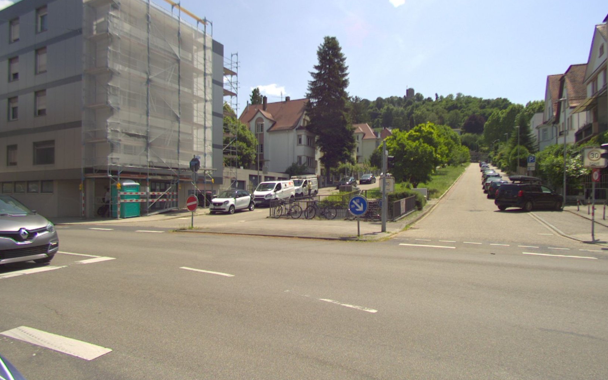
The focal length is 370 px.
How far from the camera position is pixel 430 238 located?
12.3 m

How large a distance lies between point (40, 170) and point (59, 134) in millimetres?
3047

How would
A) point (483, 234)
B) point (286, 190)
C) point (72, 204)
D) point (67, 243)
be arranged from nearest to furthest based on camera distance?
point (67, 243)
point (483, 234)
point (72, 204)
point (286, 190)

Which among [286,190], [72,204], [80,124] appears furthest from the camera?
[286,190]

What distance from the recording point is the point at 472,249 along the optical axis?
9618 mm

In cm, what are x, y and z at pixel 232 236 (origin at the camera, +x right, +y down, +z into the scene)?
(-251, 156, 1285)

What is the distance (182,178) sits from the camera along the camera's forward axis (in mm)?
28861

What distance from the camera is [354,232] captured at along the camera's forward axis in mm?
13281

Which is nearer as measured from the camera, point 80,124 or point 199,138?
point 80,124

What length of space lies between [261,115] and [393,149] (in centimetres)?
2708

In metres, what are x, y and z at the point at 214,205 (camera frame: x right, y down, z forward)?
(-5.89, 0.95, 24.07)

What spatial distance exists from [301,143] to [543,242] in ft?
161

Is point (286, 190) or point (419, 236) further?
point (286, 190)

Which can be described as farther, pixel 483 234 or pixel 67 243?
pixel 483 234

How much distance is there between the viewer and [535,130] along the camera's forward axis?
232 feet

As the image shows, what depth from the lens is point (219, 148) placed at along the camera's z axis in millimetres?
32719

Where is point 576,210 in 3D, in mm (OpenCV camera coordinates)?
(16188, 1190, 22197)

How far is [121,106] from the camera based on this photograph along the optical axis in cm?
2162

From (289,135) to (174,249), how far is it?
4423 centimetres

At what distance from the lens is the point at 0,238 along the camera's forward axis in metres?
7.47

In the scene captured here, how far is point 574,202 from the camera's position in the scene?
81.5 feet

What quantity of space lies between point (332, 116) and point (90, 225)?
40.0 metres

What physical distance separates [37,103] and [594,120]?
4661cm
